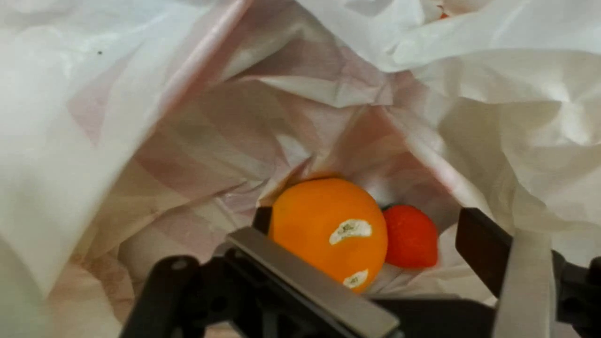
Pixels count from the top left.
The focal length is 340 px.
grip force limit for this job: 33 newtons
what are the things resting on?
crumpled whitish bag or wrapping material
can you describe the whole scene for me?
a round orange item with a couple of pale marks sits next to a smaller red one, surrounded by crumpled whitish material. dark gripper fingers with lighter strips come in from the bottom of the view. a bit of something reddish also peeks out near the top.
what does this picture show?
a gripper reaching toward a round orange item and a smaller red one lying in crumpled, whitish wrapping.
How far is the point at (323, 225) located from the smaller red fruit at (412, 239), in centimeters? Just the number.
7.6
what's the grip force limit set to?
33 newtons
